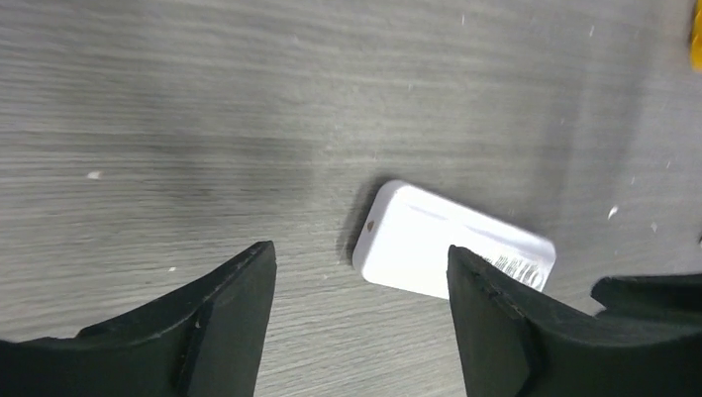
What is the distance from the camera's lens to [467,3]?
0.200 metres

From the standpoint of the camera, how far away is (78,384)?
0.052 meters

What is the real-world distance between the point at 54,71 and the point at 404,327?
0.194 m

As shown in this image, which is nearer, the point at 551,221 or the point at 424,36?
the point at 424,36

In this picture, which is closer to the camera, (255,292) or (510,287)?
(510,287)

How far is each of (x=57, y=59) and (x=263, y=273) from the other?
0.309 feet

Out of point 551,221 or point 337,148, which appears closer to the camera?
point 337,148

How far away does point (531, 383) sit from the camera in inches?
2.91

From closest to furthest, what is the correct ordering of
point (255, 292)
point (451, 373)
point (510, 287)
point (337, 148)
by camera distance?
point (510, 287) → point (255, 292) → point (337, 148) → point (451, 373)

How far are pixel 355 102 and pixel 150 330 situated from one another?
135mm

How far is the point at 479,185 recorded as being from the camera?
0.234 meters

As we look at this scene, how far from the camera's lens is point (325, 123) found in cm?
18.4

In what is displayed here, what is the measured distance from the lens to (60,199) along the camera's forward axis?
0.148 meters

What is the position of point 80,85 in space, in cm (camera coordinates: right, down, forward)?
(-8.8, -3.7, 14.2)

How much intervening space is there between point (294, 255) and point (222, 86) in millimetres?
78

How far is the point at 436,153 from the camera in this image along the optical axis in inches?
8.46

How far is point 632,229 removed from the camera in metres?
0.318

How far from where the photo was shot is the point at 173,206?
0.166 metres

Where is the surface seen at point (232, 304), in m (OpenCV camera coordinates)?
(-0.029, 0.026, 0.104)

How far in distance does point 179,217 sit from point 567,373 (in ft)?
0.479

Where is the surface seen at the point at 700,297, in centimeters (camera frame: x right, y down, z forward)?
(16.6, 4.7, 19.5)

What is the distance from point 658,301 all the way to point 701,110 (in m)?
0.205

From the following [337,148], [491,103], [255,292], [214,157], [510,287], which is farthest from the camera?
[491,103]
